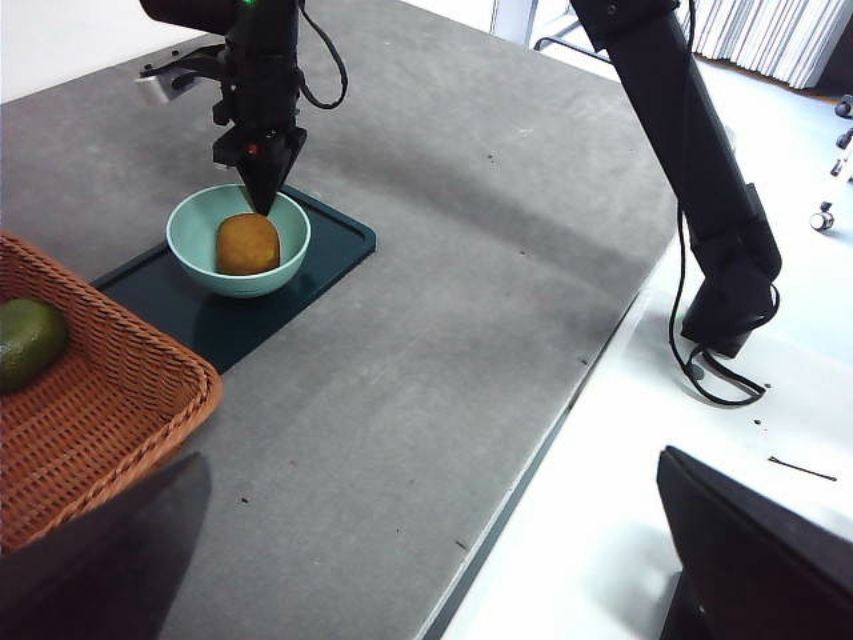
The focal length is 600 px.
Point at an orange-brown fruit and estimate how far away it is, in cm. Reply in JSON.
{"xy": [248, 246], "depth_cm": 53.6}
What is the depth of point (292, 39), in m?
0.477
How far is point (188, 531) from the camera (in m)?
0.112
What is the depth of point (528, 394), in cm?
53.0
